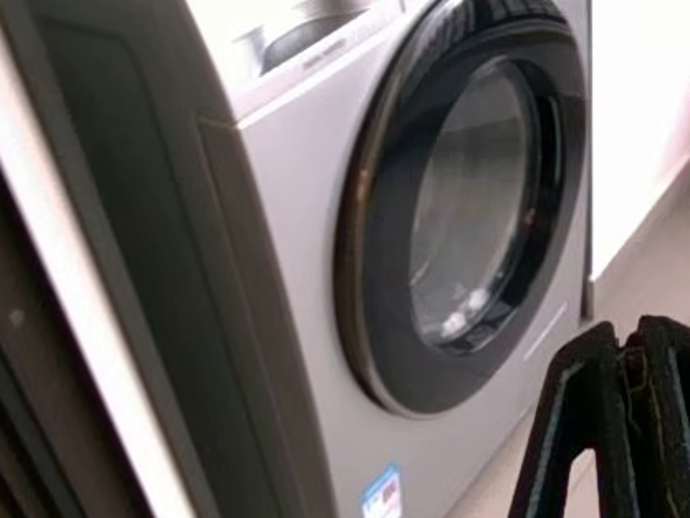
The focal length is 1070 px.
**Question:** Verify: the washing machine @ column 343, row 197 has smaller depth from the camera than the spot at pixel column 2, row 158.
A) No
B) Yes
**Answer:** A

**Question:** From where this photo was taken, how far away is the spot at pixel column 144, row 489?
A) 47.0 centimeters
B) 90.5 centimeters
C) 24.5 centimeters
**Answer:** B

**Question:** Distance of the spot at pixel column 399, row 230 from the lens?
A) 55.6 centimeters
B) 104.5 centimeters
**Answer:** B

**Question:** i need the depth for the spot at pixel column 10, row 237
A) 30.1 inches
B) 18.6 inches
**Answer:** A

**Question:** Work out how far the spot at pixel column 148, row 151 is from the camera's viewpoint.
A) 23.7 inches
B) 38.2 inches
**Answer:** B

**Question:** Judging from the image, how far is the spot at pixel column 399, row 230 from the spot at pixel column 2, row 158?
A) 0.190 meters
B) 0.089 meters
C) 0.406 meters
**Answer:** C

